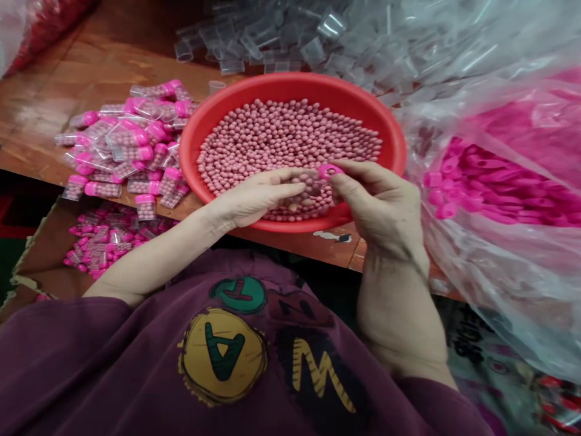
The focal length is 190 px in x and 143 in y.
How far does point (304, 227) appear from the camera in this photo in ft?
0.961

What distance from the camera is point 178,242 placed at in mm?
212

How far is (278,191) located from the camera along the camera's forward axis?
227 millimetres

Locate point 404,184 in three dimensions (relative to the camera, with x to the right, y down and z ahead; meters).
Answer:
(0.106, -0.045, 0.240)

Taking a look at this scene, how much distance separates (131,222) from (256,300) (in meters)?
0.559

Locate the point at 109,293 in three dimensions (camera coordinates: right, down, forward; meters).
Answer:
(-0.229, 0.135, 0.192)

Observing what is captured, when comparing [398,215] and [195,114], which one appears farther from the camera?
[195,114]

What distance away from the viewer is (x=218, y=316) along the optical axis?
0.640 ft

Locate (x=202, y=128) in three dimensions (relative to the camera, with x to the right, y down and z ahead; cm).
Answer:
(-13.5, -19.4, 27.7)

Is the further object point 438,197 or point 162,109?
point 438,197

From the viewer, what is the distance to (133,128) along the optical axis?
26.6cm

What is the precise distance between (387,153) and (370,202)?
0.568 feet

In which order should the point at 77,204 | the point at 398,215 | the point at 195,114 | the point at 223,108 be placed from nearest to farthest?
the point at 398,215, the point at 195,114, the point at 223,108, the point at 77,204

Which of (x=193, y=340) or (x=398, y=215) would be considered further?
(x=398, y=215)

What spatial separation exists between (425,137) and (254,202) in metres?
0.429

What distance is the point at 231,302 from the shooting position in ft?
0.743

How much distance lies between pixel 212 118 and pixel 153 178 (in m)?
0.183

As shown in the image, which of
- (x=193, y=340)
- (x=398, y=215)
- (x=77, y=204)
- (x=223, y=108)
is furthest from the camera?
(x=77, y=204)

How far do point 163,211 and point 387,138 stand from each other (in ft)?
1.366

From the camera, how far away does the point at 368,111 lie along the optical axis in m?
0.349

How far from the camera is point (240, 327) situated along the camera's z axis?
7.90 inches

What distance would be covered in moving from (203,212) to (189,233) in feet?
0.129

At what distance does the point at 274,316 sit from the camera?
0.242 meters
